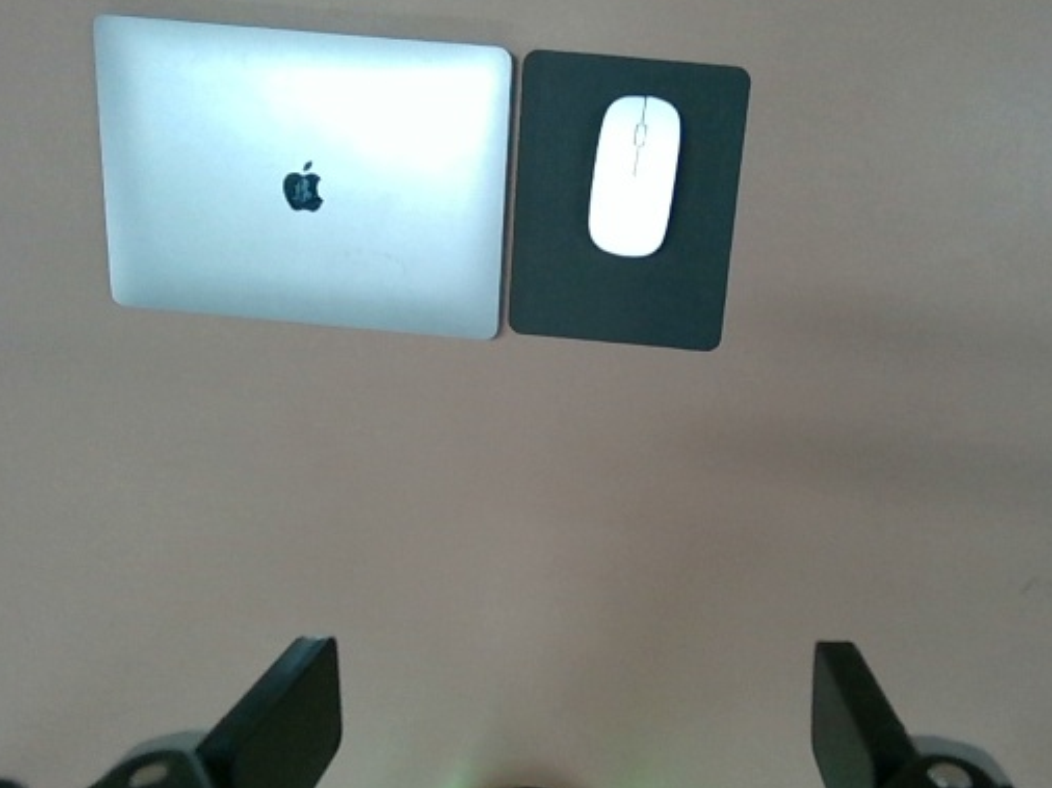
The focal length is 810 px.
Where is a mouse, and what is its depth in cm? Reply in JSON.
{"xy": [641, 127], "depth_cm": 57.7}
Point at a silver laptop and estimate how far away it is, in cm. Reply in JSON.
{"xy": [298, 175], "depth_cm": 59.8}
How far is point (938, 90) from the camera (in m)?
0.575
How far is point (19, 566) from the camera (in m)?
0.687
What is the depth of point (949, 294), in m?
0.609
